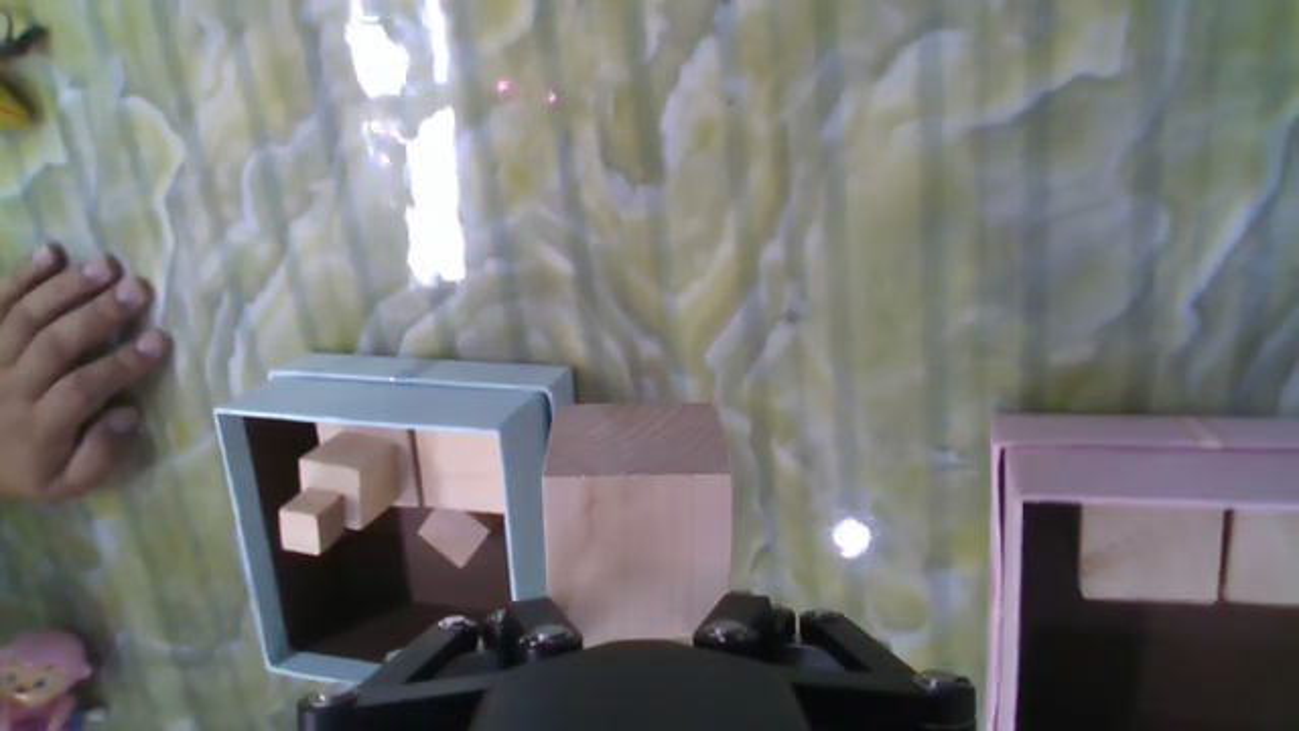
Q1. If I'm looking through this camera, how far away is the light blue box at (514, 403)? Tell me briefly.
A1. Estimated at 16.3 in.

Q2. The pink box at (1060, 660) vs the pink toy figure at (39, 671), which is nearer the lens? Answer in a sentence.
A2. The pink box is nearer the lens.

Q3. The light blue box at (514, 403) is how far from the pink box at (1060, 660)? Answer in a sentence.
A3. My estimate is 11.1 in.

